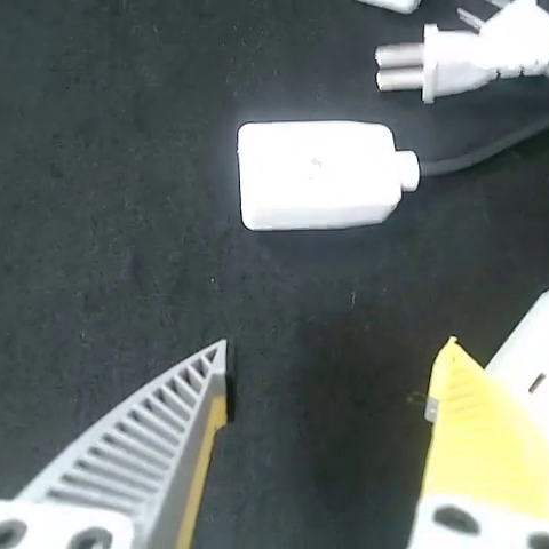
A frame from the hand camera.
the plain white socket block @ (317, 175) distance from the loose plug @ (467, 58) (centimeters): 6.5
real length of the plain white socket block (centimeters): 5.7
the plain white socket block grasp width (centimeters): 3.4
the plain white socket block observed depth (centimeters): 15.7
